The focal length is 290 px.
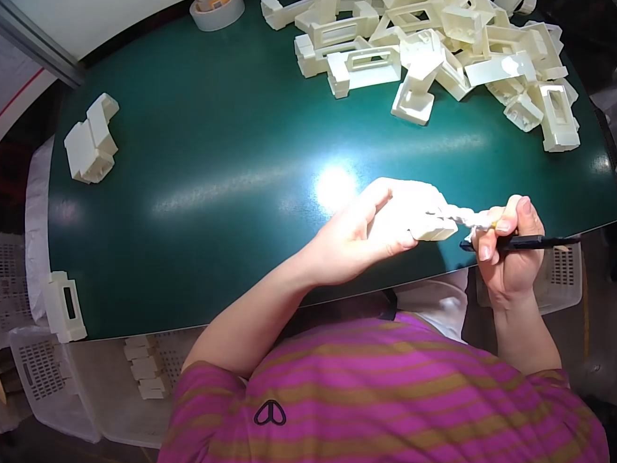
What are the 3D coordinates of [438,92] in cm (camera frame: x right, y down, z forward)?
(19.2, -22.1, 37.7)

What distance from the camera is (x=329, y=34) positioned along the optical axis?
37.1 cm

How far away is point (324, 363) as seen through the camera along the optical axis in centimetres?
24.7

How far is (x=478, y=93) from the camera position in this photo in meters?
0.371

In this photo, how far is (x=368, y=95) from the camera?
38.6cm

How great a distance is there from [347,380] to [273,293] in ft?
0.353

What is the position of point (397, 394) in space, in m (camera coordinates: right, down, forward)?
(0.071, 0.139, 0.208)

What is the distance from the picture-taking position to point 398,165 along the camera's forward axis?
1.223ft

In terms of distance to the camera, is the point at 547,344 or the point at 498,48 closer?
the point at 547,344

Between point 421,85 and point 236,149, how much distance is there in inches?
10.91

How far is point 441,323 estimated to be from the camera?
44.9 centimetres

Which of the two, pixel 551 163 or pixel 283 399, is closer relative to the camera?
pixel 283 399

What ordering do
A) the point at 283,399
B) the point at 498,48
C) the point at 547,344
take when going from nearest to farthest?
the point at 283,399, the point at 547,344, the point at 498,48

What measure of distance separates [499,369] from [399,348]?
11.6 centimetres

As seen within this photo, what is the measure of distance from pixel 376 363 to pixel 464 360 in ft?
0.314

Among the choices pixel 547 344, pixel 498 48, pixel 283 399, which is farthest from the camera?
pixel 498 48

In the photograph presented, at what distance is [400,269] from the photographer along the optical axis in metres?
0.358

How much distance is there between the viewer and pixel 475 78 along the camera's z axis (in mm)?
335

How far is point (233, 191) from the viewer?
0.388 m

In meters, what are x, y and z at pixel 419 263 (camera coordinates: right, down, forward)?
(0.144, 0.041, 0.354)

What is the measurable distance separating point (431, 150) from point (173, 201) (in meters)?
0.382

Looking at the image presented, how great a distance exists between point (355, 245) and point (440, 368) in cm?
13.9
